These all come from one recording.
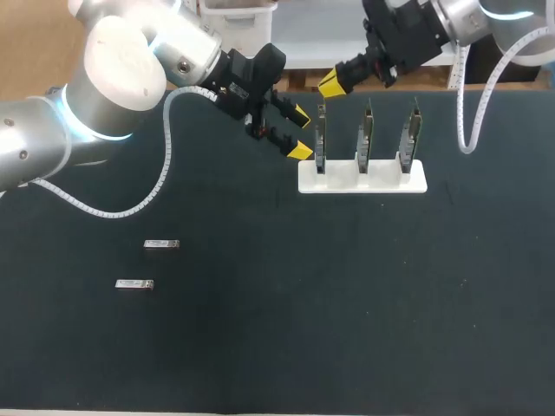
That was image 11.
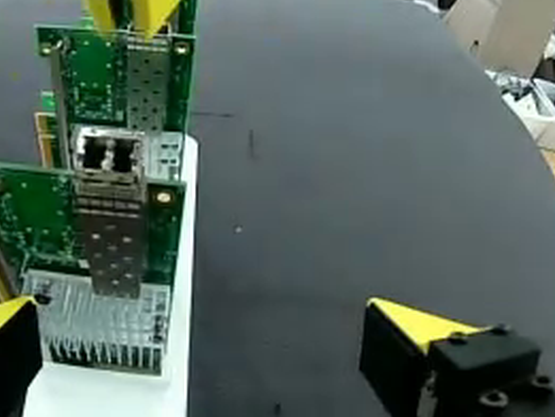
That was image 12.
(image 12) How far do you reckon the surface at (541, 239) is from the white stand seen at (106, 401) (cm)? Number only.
36.7
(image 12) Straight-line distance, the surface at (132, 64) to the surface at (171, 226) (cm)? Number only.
7.3
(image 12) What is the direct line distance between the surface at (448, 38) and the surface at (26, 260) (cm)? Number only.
64.2
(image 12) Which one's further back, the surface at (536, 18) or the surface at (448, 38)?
surface at (536, 18)
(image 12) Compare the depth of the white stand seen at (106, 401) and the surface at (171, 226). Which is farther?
white stand seen at (106, 401)
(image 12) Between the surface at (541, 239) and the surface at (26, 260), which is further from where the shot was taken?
surface at (541, 239)
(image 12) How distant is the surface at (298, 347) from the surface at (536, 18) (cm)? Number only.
207.5
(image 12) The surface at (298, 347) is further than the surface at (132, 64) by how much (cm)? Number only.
9.5
